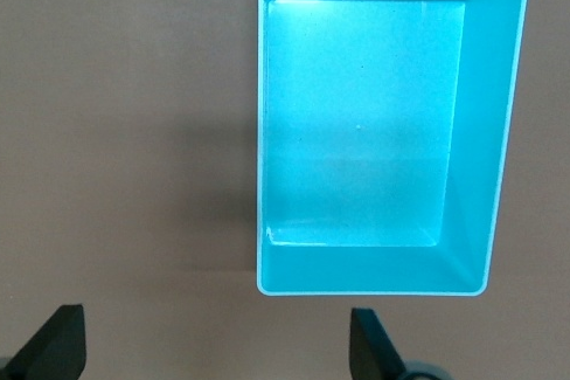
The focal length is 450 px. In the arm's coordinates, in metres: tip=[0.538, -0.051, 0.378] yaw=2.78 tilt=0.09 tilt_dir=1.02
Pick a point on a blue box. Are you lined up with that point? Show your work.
Blue box: pixel (387, 68)
Where the gripper would land: (244, 140)
Error right in the image ≈ 0.164 m
Error up in the image ≈ 0.082 m
Image right, in the arm's axes = (cos(yaw), sin(yaw)) = (cos(2.78), sin(2.78)) = (-0.935, 0.354)
Image up, in the arm's axes = (-sin(yaw), cos(yaw)) = (-0.354, -0.935)
Move = error right × image right + error up × image up = 0.164 × (-0.935, 0.354) + 0.082 × (-0.354, -0.935) = (-0.182, -0.019) m
Goal = tip + move = (0.538, -0.051) + (-0.182, -0.019) = (0.356, -0.070) m
Distance to move = √((-0.182)² + (-0.019)²) = 0.183 m
Lined up (within 0.02 m)? 0.183 ≥ 0.02, so no
